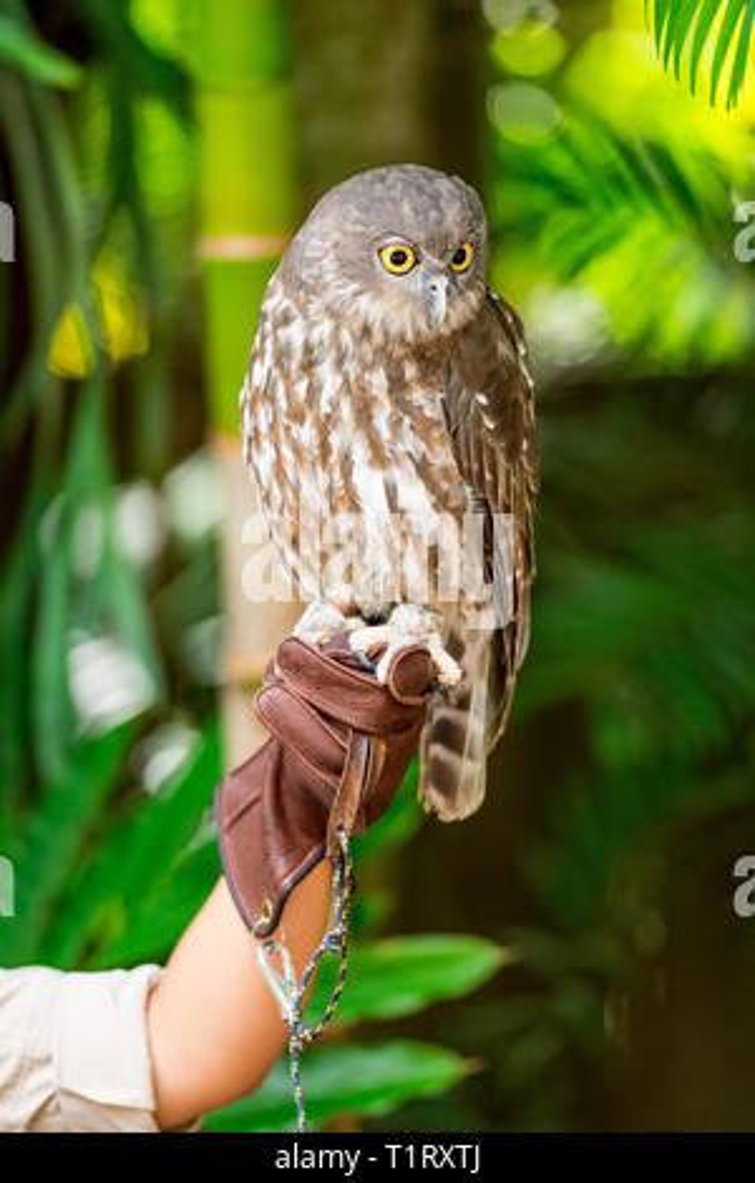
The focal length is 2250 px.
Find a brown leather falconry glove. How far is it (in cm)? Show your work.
Pixel: (315, 766)
Endpoints: (237, 907), (416, 645)
Apparent size = √((416 − 237)² + (907 − 645)²) = 317 px
Actual size ≈ 18.0 cm
Depth = focal length × actual size ÷ apparent size = 2250 × 18.0 ÷ 317 = 127.8 cm
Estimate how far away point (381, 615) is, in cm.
130.5
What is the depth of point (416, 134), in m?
1.656
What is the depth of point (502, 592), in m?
1.319
